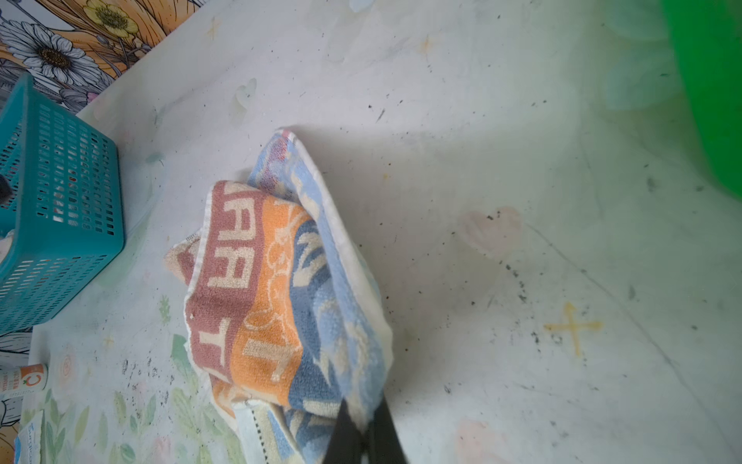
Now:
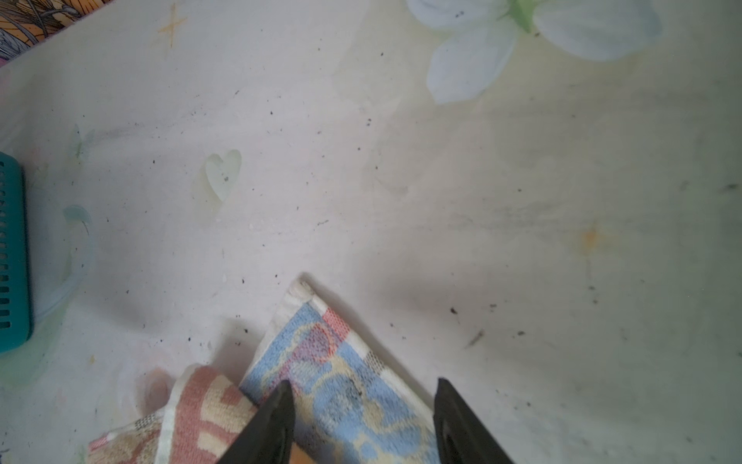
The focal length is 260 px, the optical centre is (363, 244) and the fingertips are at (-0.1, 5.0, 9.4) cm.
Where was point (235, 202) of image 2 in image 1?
[254, 105]
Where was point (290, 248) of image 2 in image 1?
[286, 115]
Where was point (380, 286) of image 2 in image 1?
[333, 111]
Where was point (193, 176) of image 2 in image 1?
[229, 102]
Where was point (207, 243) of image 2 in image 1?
[238, 135]
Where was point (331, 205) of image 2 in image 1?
[306, 84]
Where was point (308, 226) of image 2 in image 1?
[295, 99]
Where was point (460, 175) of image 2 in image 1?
[368, 41]
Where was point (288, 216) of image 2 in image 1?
[284, 99]
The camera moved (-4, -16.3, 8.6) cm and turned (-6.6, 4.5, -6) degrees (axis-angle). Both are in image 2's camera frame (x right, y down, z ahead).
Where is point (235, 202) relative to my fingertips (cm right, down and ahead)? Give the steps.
Match in image 1: (254, 105)
Lens distortion: small, but non-square pixels can throw off triangulation
Depth by eye ~ 17.3 cm
Right of the camera = (x - centre x) * depth / focal length = (235 - 363) * 17.3 / 260 = -8.5 cm
Down from the camera = (y - centre y) * depth / focal length = (202 - 244) * 17.3 / 260 = -2.8 cm
Offset = (right, down, depth) - fingertips = (-8.5, -2.8, 17.3) - (-0.1, 5.0, 9.4) = (-8.4, -7.8, 7.9) cm
Would closing now pinch that exact spot? no
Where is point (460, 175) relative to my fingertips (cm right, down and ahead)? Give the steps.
Match in image 1: (368, 41)
Lens distortion: small, but non-square pixels can throw off triangulation
Depth by eye ~ 12.3 cm
Right of the camera ~ 4.6 cm
Down from the camera ~ -3.1 cm
Offset = (right, down, depth) - fingertips = (4.6, -3.1, 12.3) - (-0.1, 5.0, 9.4) = (4.7, -8.1, 2.9) cm
Would closing now pinch that exact spot? no
